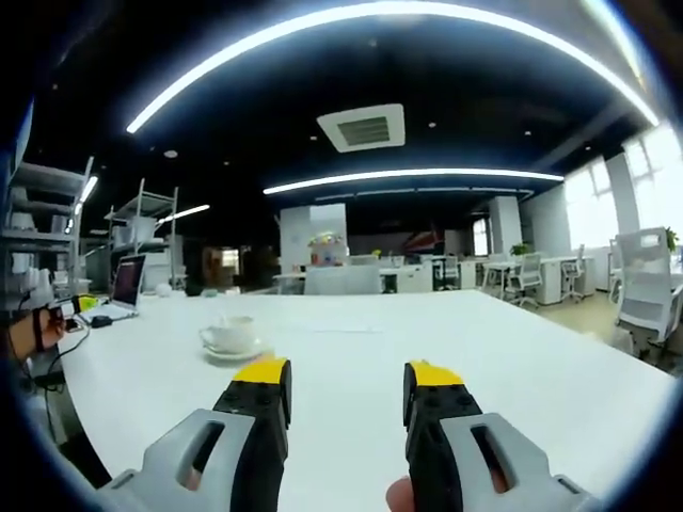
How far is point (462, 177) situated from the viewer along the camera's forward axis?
4.149 metres

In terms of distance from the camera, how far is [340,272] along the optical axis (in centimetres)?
133.8

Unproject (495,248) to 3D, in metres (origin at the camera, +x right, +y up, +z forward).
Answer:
(3.995, 0.261, 5.123)

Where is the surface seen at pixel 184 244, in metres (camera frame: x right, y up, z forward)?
(-4.137, 0.327, 4.643)

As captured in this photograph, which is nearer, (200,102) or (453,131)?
(200,102)

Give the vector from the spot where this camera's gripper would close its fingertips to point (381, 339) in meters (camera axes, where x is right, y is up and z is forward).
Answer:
(0.066, -0.130, 0.354)

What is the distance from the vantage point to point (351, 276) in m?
1.315

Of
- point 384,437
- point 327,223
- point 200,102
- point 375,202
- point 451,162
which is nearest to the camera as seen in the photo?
point 384,437

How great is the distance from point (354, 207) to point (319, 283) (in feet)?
13.880

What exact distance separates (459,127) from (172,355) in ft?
10.984

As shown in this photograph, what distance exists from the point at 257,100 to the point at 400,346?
100.30 inches

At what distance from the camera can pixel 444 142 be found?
277.6 cm

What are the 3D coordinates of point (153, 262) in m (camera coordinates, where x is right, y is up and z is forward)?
(-2.280, -0.062, 1.925)

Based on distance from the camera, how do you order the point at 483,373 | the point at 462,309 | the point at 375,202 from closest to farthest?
the point at 483,373, the point at 462,309, the point at 375,202

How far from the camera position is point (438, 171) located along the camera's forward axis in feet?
12.074

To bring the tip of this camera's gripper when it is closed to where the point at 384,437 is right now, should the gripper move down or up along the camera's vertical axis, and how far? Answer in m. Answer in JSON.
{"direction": "down", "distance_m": 0.128}

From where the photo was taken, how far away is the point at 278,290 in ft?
12.551

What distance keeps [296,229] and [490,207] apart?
527.6cm

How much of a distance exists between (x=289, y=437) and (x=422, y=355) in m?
0.280

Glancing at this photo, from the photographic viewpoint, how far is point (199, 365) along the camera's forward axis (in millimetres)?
318

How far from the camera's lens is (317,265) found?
4.336 meters

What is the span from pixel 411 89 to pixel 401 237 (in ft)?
12.281

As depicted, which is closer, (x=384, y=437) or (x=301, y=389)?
(x=384, y=437)

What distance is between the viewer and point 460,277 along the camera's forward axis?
16.254 feet

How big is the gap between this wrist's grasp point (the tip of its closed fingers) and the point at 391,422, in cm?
15.0

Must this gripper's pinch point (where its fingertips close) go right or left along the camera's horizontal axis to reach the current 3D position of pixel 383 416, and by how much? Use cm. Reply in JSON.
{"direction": "right", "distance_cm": 3.1}
